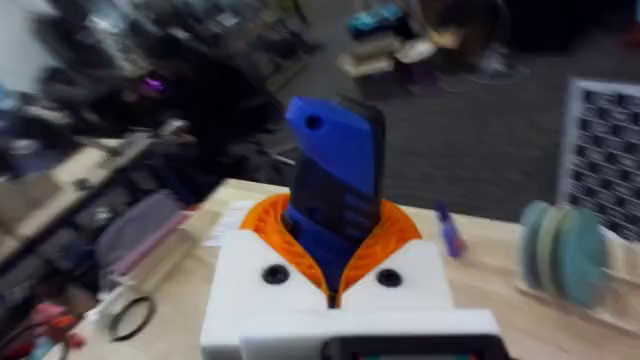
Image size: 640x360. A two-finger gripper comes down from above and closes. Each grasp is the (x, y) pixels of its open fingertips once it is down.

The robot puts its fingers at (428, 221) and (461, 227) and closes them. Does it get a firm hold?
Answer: Yes

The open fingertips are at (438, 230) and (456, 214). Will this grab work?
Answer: Yes

